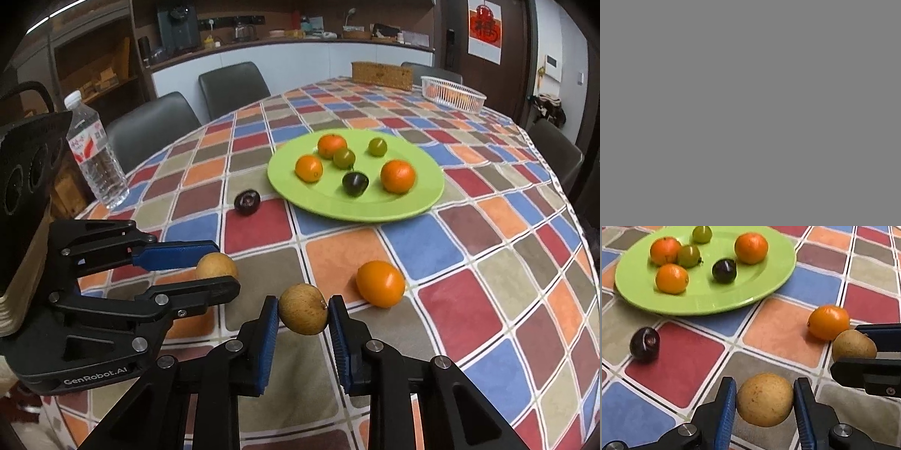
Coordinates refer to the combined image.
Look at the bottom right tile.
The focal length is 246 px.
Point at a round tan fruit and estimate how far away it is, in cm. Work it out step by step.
Location: (764, 399)
Endpoints: (765, 372), (765, 428)
Span in pixels = 428 - 372 = 56 px
Actual span ≈ 2.7 cm
Depth = focal length × actual span / span in pixels = 246 × 2.7 / 56 = 11.9 cm
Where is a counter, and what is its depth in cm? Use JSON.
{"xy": [672, 370], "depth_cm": 18.5}
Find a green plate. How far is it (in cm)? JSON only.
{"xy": [703, 301], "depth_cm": 22.4}
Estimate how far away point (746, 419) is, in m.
0.11
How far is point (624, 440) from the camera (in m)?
0.14
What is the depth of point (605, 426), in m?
0.14
